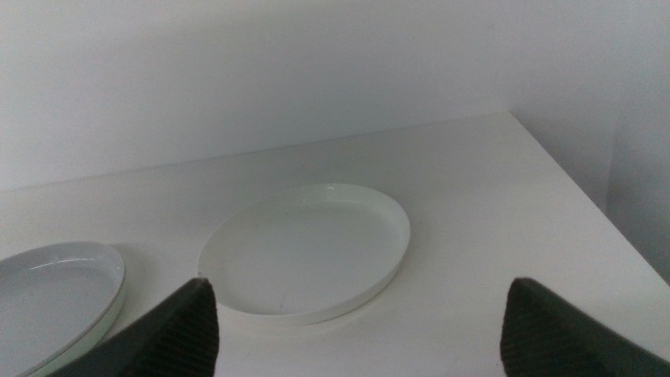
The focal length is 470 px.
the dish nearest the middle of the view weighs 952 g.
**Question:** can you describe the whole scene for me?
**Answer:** two shallow, pale round dishes sit on a plain white surface, with pale walls behind and to the right. the dark tips of a gripper poke in from the bottom of the view. the lighting is fairly dim and everything else looks bare.

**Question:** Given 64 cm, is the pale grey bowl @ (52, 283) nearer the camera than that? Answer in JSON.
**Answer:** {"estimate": true}

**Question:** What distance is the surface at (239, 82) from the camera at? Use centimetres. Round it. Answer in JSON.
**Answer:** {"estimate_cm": 60}

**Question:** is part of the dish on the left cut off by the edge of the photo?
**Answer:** yes, its left side runs out of the frame.

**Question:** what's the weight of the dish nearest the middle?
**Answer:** it weighs 952 g.

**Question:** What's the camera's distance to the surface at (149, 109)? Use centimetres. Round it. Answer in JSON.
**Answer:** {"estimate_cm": 62}

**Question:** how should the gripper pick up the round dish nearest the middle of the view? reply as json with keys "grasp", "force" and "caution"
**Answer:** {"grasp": "pinch the raised rim with one finger inside and one outside", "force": "gentle but firm", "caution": "keep it level and lift slowly so the rim doesn't slip"}

